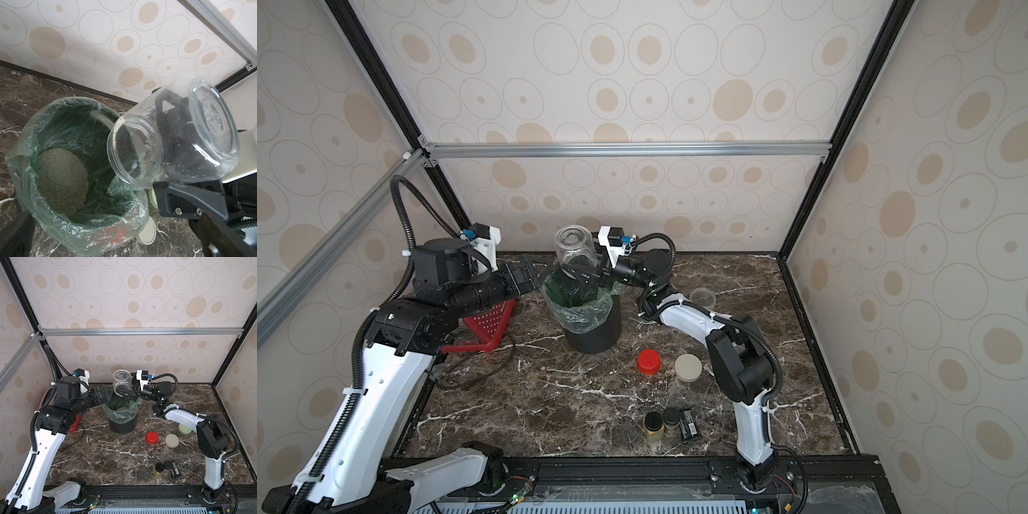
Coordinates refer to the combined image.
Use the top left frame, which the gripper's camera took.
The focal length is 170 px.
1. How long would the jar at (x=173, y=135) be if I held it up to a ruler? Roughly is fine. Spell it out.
one hundred eighteen millimetres
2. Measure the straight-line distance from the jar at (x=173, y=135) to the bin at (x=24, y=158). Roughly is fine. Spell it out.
one hundred eighty-two millimetres
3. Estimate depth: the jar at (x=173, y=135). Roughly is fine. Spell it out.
one hundred seventeen millimetres
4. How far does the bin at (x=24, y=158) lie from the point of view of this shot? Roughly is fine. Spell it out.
two hundred seven millimetres
